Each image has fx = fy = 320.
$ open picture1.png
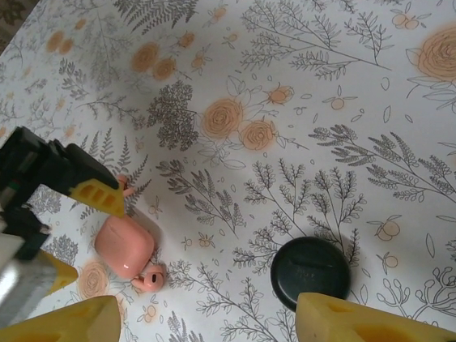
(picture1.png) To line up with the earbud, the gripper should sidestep left.
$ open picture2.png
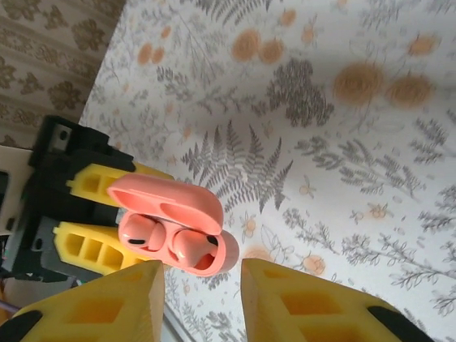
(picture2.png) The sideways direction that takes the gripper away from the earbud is right.
